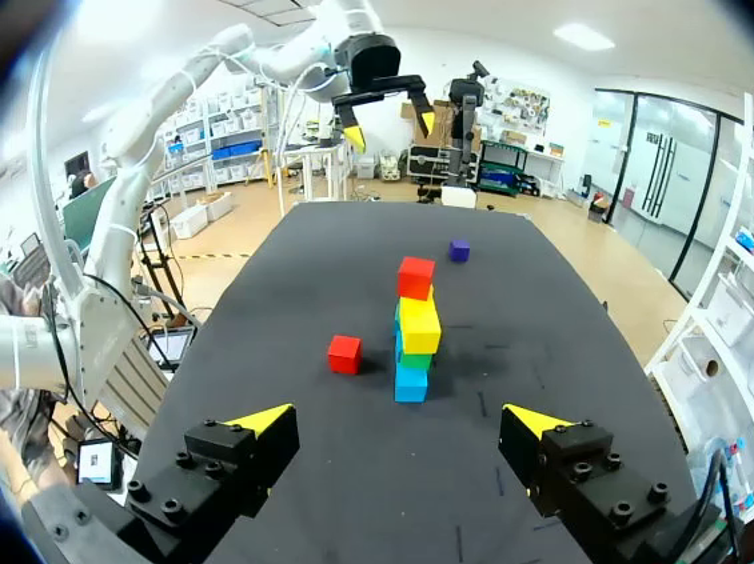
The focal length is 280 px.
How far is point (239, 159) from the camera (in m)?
3.35
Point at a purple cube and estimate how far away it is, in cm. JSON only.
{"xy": [458, 252], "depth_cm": 50.9}
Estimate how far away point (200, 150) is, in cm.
310.1
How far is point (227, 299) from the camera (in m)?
0.39
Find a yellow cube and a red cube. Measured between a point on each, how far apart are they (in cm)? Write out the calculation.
Yellow cube: pixel (419, 319), depth: about 25.3 cm
Red cube: pixel (417, 270), depth: about 26.2 cm
Difference in the image plane: about 4.6 cm
Depth difference = 26.2 - 25.3 = 0.9 cm
Total distance = sqrt(difference in the image plane^2 + depth difference^2) = sqrt(4.6^2 + 0.9^2) = 4.7 cm
